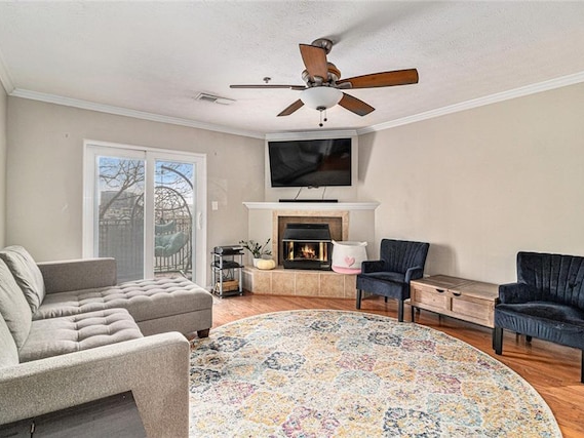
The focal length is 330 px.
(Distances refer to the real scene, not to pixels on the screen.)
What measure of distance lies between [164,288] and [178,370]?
1809mm

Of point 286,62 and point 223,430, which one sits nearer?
point 223,430

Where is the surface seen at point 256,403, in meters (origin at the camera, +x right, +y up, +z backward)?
(-0.23, -1.18, -2.11)

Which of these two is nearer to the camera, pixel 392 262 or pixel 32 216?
pixel 32 216

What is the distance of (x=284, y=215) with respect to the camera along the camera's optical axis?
204 inches

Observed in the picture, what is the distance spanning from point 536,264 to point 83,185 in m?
4.92

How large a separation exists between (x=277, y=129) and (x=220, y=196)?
1357 mm

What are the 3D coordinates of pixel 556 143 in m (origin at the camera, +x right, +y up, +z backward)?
(2.58, 0.74, -3.21)

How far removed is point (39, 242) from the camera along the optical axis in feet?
11.9

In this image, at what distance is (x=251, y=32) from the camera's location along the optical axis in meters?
2.31

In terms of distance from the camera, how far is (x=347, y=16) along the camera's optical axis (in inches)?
83.5

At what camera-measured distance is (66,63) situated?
9.26ft

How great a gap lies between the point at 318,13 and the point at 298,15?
131mm

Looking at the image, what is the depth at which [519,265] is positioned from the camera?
326cm

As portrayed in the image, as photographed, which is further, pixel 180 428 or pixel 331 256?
pixel 331 256

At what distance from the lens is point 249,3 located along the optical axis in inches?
78.5

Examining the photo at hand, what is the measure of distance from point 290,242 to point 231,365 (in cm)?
276

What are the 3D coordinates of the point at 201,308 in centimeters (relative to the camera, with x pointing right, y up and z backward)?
(-83, -83, -305)

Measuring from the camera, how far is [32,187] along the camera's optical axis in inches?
140

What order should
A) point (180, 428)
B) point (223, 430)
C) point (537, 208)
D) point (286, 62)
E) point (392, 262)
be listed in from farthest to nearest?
1. point (392, 262)
2. point (537, 208)
3. point (286, 62)
4. point (223, 430)
5. point (180, 428)

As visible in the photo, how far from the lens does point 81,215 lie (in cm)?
386

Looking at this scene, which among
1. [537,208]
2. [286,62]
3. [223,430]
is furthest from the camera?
[537,208]

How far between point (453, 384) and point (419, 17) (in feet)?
8.30
